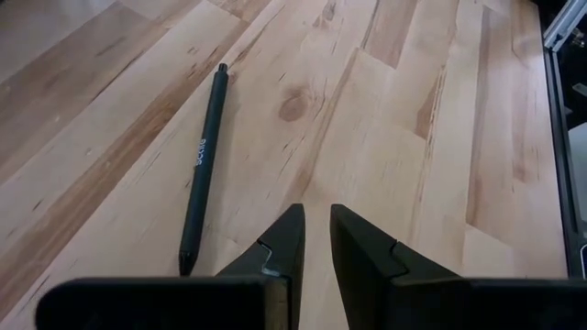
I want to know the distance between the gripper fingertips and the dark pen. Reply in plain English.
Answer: Straight-line range from the fingertips to the dark pen: 104 millimeters.
